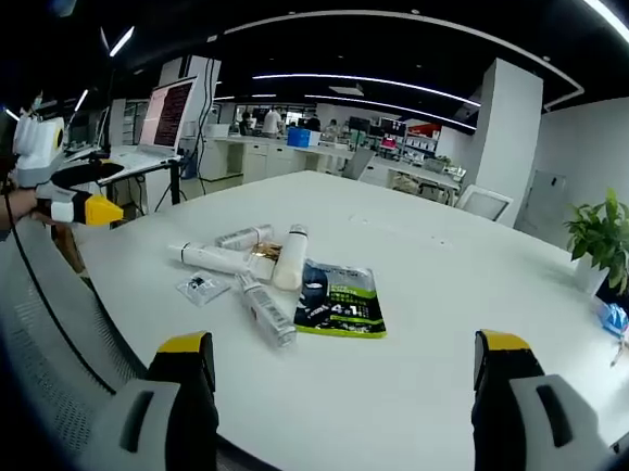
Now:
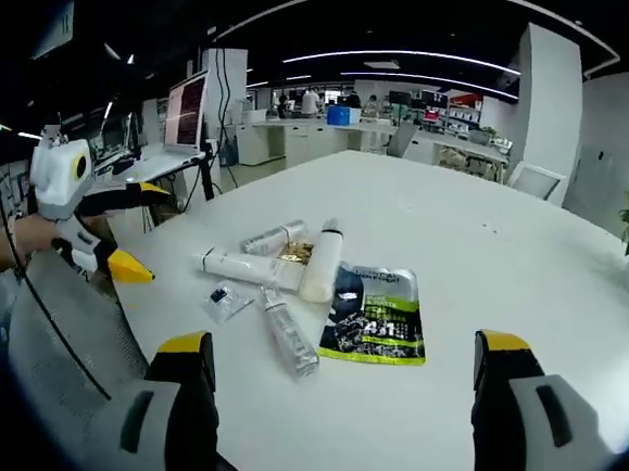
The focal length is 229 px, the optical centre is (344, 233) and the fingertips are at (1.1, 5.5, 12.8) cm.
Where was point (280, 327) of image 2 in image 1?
[260, 304]
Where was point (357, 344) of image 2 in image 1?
[326, 322]
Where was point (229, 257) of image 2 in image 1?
[206, 250]
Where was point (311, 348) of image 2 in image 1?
[289, 321]
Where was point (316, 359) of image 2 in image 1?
[294, 331]
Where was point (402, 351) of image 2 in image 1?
[365, 327]
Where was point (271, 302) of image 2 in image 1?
[249, 285]
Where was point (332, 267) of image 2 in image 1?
[301, 260]
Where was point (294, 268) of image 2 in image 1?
[266, 262]
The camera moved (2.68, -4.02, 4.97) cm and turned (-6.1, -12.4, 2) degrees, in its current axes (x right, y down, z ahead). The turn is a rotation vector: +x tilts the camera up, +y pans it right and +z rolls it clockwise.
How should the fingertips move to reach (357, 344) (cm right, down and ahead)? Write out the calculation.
Match in image 1: (326, 322)
Lens distortion: too large to triangulate
Depth ≈ 22.8 cm
Right of the camera ≈ 1.5 cm
Down from the camera ≈ 12.1 cm
Offset = (right, down, depth) - fingertips = (1.5, 12.1, 22.8) - (1.1, 5.5, 12.8) = (0.4, 6.6, 10.0) cm
If I closed now, would that point be between the fingertips? no
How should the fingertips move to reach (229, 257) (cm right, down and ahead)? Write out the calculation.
Match in image 1: (206, 250)
Lens distortion: too large to triangulate
Depth ≈ 30.8 cm
Right of the camera ≈ -16.9 cm
Down from the camera ≈ 3.7 cm
Offset = (right, down, depth) - fingertips = (-16.9, 3.7, 30.8) - (1.1, 5.5, 12.8) = (-18.0, -1.8, 18.0) cm
If I closed now, would that point be between the fingertips? no
